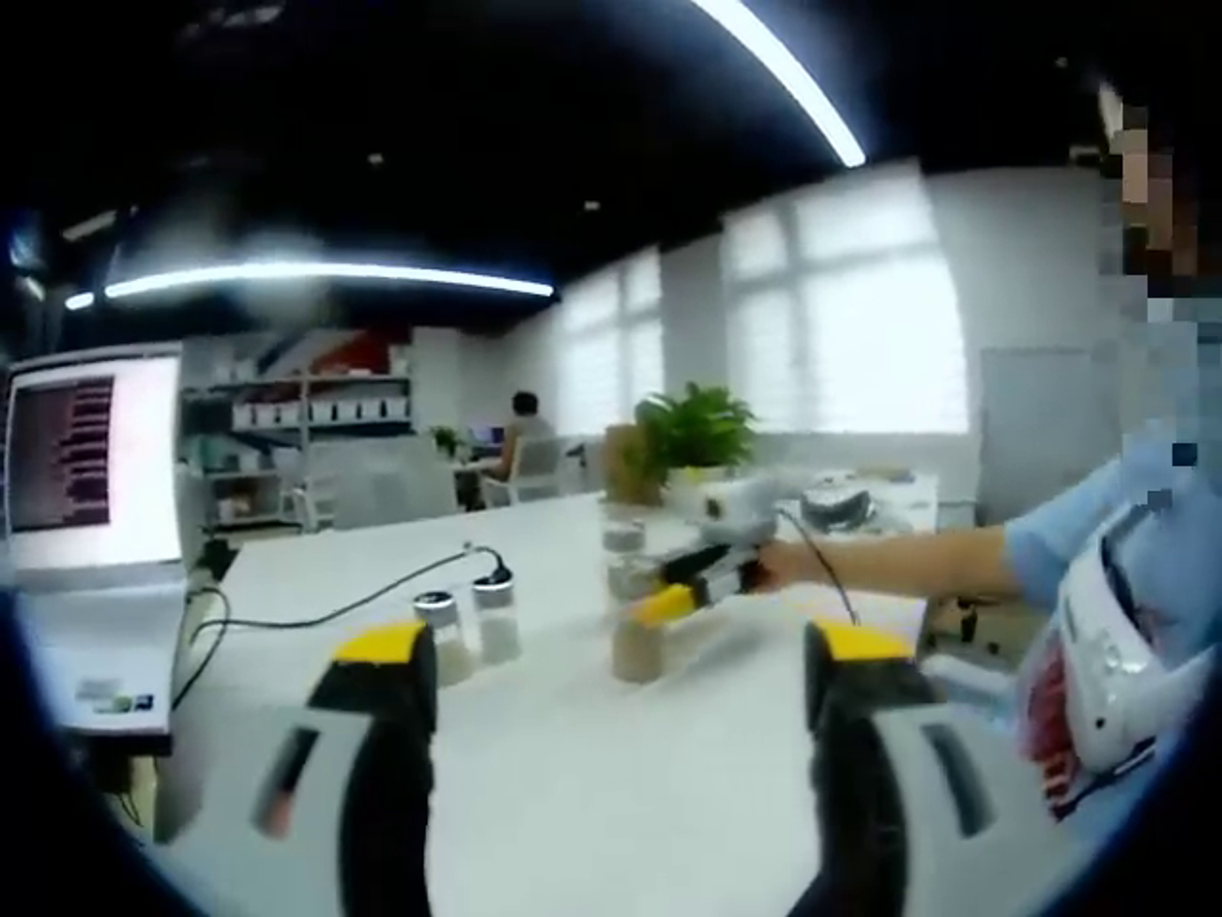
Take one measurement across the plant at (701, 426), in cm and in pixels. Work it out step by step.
True span ≈ 32.8 cm
Edge pixels: (643, 439), (753, 415)
Apparent span = sqrt((753 - 643)^2 + (439 - 415)^2) = 113 px
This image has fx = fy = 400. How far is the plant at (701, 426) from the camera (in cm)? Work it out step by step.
Depth = focal length * true span / apparent span = 400 * 32.8 / 113 = 116.1 cm
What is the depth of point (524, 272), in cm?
412.1
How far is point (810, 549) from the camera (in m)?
0.391
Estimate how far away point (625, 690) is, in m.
0.333
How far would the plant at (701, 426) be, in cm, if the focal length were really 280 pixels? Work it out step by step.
Depth = focal length * true span / apparent span = 280 * 32.8 / 113 = 81.3 cm
